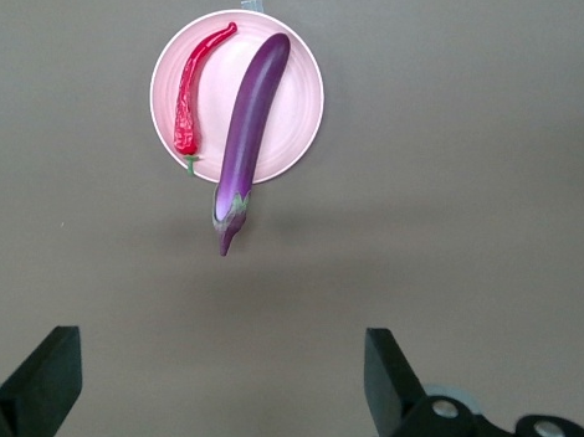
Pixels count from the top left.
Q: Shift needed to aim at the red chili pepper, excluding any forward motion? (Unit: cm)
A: I'd say 6.9 centimetres to the left and 6.2 centimetres up.
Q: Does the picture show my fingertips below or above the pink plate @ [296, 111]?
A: In the picture, the fingertips are below the pink plate @ [296, 111].
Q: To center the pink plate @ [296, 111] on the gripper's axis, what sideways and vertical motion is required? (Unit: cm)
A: In the gripper's own frame, pointing the fingers straight at the pink plate @ [296, 111] calls for a shift of 5.7 centimetres to the right and 8.0 centimetres up.
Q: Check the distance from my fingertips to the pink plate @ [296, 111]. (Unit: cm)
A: Looks like 41.1 centimetres.
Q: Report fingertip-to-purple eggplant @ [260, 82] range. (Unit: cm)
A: That's about 38.6 centimetres.
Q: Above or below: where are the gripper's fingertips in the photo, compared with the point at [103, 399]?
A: In the photo, the gripper's fingertips are above the point at [103, 399].
